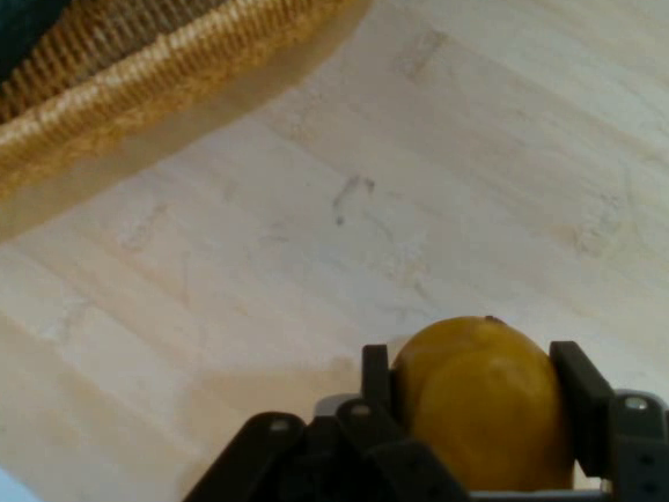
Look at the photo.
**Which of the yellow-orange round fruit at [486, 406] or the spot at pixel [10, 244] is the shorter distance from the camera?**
the yellow-orange round fruit at [486, 406]

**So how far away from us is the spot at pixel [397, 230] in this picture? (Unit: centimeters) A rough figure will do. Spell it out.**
twenty-five centimetres

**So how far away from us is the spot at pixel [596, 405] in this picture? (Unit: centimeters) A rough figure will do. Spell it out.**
fourteen centimetres

